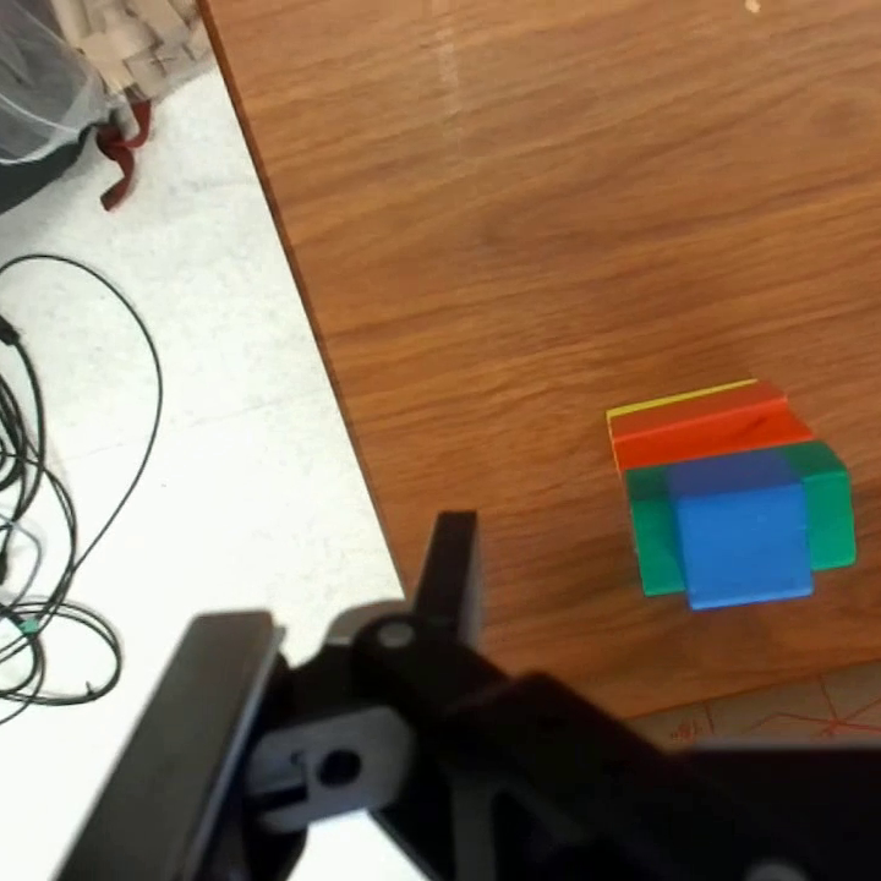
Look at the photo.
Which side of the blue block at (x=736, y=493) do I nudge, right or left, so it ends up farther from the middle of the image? left
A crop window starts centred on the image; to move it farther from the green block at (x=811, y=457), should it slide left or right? left
